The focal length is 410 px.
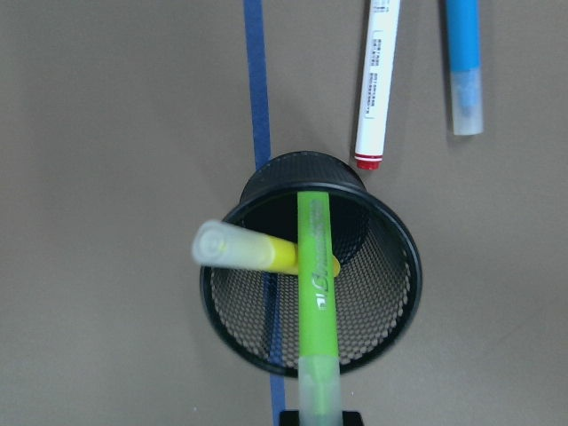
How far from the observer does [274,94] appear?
0.782 ft

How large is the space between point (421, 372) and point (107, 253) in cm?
23.2

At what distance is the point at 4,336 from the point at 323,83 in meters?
0.282

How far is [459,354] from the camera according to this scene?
28.6 cm

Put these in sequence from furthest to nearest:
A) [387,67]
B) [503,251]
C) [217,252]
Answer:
[503,251] > [387,67] > [217,252]

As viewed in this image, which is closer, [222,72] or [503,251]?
[222,72]

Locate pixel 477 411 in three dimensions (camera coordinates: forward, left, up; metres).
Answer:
(0.300, -0.142, -0.147)

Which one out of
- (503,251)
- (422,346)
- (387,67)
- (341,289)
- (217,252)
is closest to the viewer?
(217,252)

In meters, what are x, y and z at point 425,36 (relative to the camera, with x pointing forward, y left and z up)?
(0.227, -0.079, 0.097)

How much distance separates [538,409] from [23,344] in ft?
1.235

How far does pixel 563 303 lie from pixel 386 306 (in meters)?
0.162

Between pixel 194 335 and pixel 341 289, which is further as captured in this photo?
pixel 194 335

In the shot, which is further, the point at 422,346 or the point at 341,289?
the point at 422,346

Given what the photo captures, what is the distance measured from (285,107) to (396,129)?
6.7 cm

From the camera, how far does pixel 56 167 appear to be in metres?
0.255

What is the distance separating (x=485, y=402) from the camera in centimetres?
29.7

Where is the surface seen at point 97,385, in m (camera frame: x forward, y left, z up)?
(0.302, 0.138, -0.129)

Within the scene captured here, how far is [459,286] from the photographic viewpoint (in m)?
0.271

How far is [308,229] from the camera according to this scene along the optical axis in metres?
0.176

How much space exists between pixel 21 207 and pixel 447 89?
0.896 feet

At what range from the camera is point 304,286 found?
16.3 centimetres

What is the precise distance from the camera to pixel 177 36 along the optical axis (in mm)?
230

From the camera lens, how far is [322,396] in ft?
0.452
